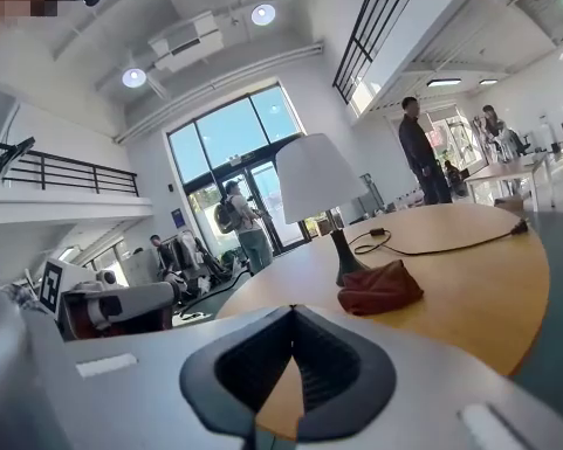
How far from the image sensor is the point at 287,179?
364mm

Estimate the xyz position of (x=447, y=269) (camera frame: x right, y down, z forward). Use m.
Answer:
(0.302, 0.085, 0.240)

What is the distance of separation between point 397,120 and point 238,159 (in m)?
4.08

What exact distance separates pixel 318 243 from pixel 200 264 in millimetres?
3515

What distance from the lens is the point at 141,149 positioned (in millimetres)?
3798

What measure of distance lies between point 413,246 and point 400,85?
149.67 inches

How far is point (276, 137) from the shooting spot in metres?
3.96

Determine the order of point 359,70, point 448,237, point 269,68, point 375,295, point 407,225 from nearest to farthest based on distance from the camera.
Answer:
point 375,295 < point 448,237 < point 407,225 < point 359,70 < point 269,68

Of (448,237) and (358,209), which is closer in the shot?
(448,237)

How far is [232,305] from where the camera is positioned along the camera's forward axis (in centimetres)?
57.2

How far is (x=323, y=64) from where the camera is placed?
3446 millimetres

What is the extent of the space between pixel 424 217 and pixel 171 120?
532.7 cm

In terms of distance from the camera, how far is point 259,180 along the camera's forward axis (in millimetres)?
4046

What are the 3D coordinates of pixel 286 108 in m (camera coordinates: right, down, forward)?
(0.076, -2.902, 3.885)

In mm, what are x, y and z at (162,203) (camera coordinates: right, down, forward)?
(-2902, -495, 3873)

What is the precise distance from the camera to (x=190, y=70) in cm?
331.5

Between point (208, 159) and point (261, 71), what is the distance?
2.53 meters

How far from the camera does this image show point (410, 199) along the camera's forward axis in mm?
3454

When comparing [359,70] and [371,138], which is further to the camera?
[371,138]

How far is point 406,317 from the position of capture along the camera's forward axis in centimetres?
20.8

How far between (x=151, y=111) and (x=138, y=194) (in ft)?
6.96

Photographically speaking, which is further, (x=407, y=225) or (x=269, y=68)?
(x=269, y=68)

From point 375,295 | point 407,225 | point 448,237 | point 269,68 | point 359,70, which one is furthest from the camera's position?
point 269,68
